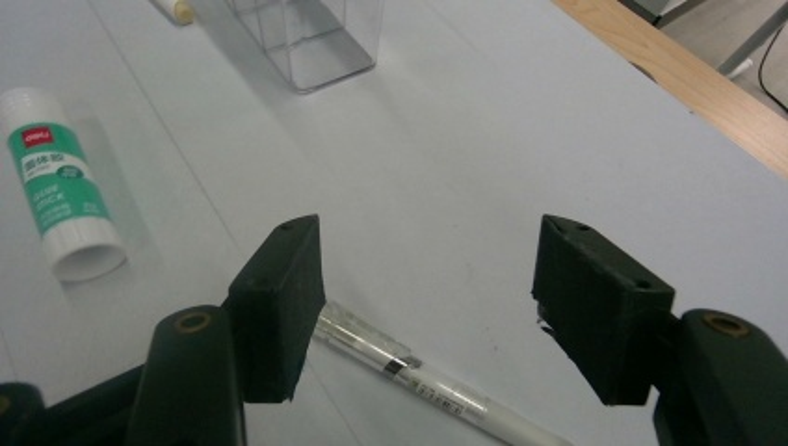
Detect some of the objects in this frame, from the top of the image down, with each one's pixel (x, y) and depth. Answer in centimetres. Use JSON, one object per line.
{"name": "clear plastic container", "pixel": [313, 43], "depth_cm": 21.5}
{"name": "green white glue stick", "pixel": [80, 242], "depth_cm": 15.6}
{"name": "clear white pen", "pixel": [337, 326], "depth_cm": 17.3}

